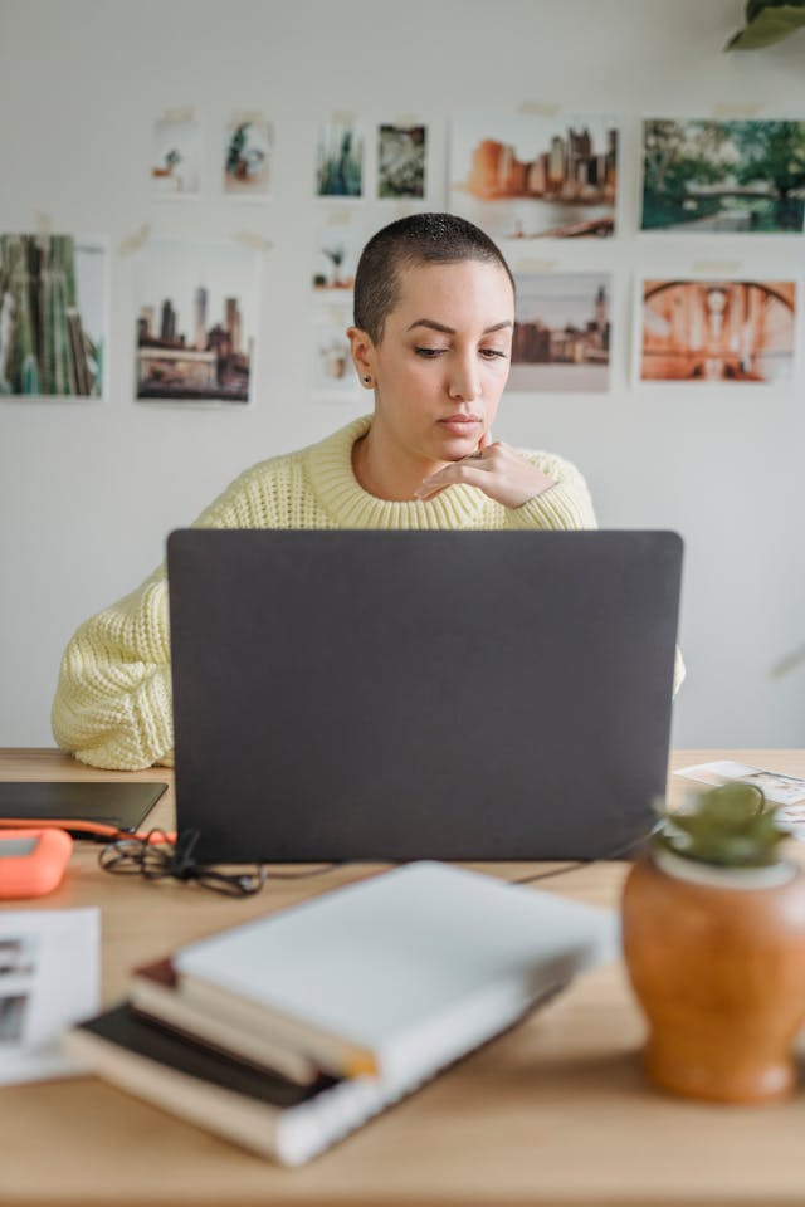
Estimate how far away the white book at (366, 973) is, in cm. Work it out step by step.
Edges: (174, 967), (614, 920)
Real size ≈ 22.6 cm
Size in the image = √((614 − 174)² + (967 − 920)²) = 443 px
Focal length ≈ 1160 px
Depth = focal length × real size ÷ size in the image = 1160 × 22.6 ÷ 443 = 59.2 cm
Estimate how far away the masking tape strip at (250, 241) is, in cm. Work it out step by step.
Edges: (234, 234), (273, 247)
Real size ≈ 9.4 cm
Size in the image = √((273 − 234)² + (247 − 234)²) = 41 px
Depth = focal length × real size ÷ size in the image = 1160 × 9.4 ÷ 41 = 266.0 cm
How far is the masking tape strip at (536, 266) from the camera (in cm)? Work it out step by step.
Edges: (513, 267), (554, 266)
Real size ≈ 9.6 cm
Size in the image = √((554 − 513)² + (267 − 266)²) = 41 px
Depth = focal length × real size ÷ size in the image = 1160 × 9.6 ÷ 41 = 271.6 cm
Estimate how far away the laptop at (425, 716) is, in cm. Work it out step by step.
Edges: (173, 687), (674, 691)
Real size ≈ 36.9 cm
Size in the image = √((674 − 173)² + (691 − 687)²) = 501 px
Depth = focal length × real size ÷ size in the image = 1160 × 36.9 ÷ 501 = 85.4 cm
